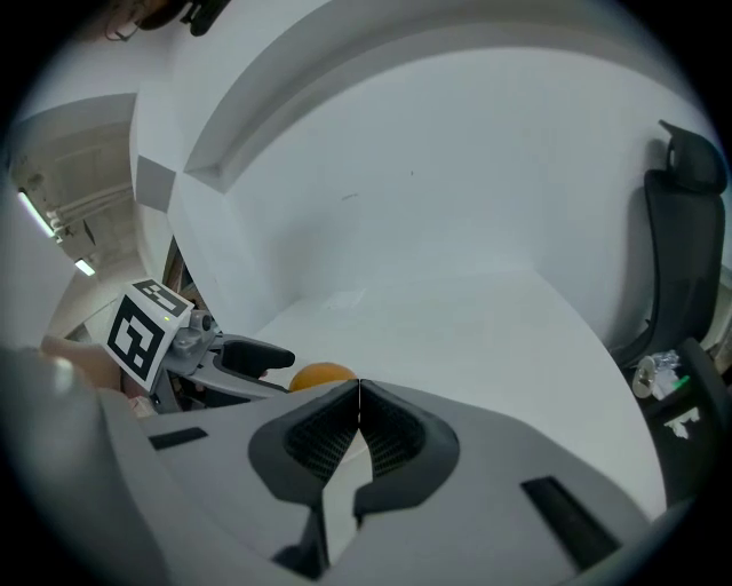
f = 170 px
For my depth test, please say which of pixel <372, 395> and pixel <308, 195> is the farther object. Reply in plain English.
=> Pixel <308, 195> is deeper.
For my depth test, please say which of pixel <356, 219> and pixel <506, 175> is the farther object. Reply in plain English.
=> Pixel <356, 219> is deeper.
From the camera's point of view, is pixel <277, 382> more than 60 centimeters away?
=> nope
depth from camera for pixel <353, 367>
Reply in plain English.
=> Roughly 27.7 centimeters.
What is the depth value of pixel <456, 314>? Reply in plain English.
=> About 31.1 centimeters from the camera.
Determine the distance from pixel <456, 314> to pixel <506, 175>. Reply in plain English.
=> ~32.3 centimeters
